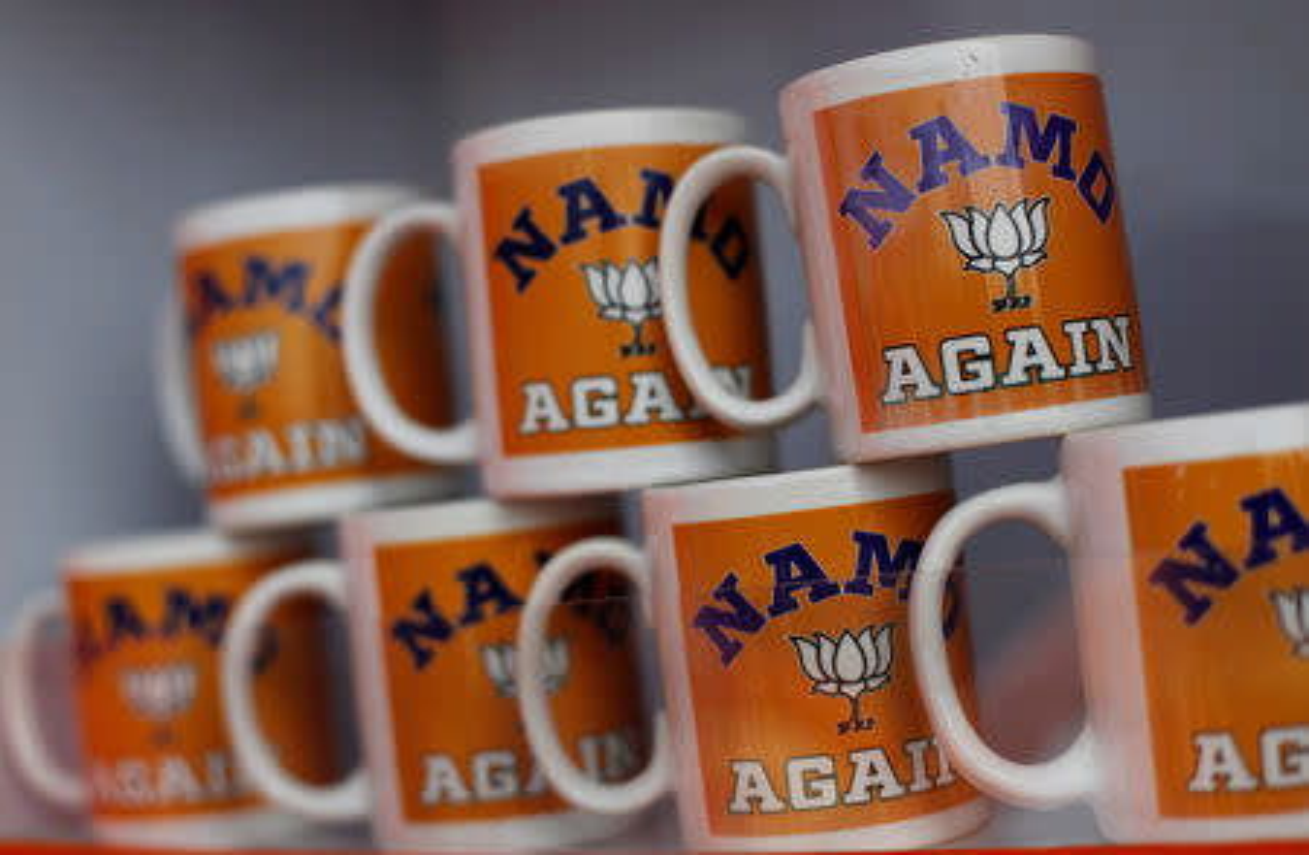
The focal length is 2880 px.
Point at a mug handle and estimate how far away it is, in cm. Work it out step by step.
Pixel: (938, 670)
Edge pixels: (973, 498), (1013, 804)
Span in the image = sqrt((1013 - 973)**2 + (804 - 498)**2) = 309 px
True span ~ 7.5 cm
Depth = focal length * true span / span in the image = 2880 * 7.5 / 309 = 69.9 cm
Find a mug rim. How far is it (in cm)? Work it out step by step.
Pixel: (941, 65)
Edge pixels: (783, 88), (1089, 45)
Span in the image = sqrt((1089 - 783)**2 + (88 - 45)**2) = 309 px
True span ~ 7.9 cm
Depth = focal length * true span / span in the image = 2880 * 7.9 / 309 = 73.6 cm
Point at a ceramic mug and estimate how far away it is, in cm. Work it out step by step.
Pixel: (941, 251)
Edge pixels: (702, 402), (1109, 146)
Span in the image = sqrt((1109 - 702)**2 + (402 - 146)**2) = 481 px
True span ~ 12.3 cm
Depth = focal length * true span / span in the image = 2880 * 12.3 / 481 = 73.6 cm
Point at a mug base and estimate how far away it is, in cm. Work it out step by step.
Pixel: (996, 428)
Edge pixels: (842, 452), (1150, 405)
Span in the image = sqrt((1150 - 842)**2 + (452 - 405)**2) = 312 px
True span ~ 7.9 cm
Depth = focal length * true span / span in the image = 2880 * 7.9 / 312 = 72.9 cm
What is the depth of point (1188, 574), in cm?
66.3
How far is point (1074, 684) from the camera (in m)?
0.696
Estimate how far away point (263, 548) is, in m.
0.913
